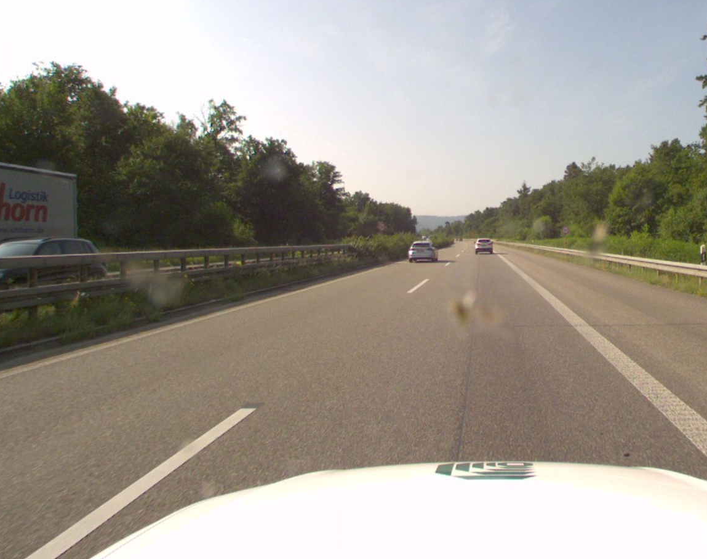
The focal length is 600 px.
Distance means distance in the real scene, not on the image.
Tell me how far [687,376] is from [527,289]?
11.4m

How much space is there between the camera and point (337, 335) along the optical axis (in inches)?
399

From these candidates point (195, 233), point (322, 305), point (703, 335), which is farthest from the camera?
point (195, 233)

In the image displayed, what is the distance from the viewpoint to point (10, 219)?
2076 centimetres

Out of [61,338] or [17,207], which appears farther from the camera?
[17,207]

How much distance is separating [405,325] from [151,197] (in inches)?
2383

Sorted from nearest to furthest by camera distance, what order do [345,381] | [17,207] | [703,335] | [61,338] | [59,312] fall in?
[345,381] → [703,335] → [61,338] → [59,312] → [17,207]

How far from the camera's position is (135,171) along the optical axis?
204 feet

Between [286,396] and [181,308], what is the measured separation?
345 inches

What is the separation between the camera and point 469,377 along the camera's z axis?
6.51m

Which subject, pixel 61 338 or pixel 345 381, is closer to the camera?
pixel 345 381

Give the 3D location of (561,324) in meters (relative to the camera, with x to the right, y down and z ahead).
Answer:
(3.75, 0.81, 10.19)

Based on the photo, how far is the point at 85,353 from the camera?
9.58 meters

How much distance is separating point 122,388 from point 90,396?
34 cm

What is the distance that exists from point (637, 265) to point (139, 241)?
5018cm

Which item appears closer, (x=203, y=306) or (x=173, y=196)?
(x=203, y=306)

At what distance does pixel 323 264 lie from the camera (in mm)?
28801

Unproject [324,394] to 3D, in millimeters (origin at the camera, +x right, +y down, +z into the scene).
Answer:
(-214, 1124, 6279)

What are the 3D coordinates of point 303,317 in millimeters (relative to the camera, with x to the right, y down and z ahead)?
(-862, 733, 12670)

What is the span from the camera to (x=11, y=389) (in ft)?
24.3

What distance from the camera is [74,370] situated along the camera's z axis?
8305 mm

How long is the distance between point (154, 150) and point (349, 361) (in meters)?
59.5

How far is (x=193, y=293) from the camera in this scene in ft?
49.9
